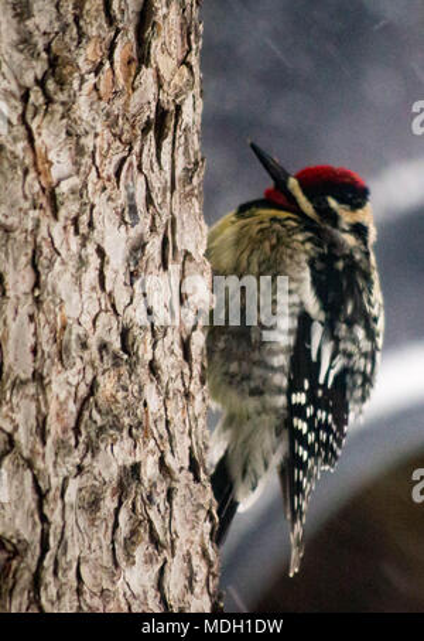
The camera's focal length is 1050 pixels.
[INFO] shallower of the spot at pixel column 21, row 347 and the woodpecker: spot at pixel column 21, row 347
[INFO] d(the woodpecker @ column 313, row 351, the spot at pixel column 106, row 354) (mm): 104
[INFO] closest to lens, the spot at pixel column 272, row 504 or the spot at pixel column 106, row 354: spot at pixel column 106, row 354
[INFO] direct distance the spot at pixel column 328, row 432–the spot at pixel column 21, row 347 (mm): 130
